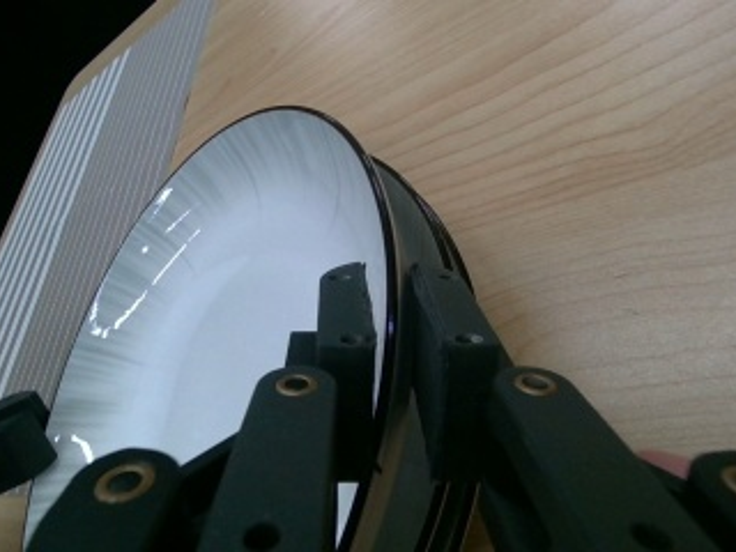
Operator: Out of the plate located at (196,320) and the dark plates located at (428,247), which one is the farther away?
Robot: plate
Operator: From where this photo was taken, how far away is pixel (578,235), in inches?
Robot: 5.7
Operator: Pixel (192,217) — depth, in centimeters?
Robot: 19.7
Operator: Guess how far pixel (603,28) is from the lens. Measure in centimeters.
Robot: 16.9
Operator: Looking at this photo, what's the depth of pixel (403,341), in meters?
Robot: 0.087
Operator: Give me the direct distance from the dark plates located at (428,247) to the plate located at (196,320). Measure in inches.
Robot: 4.9
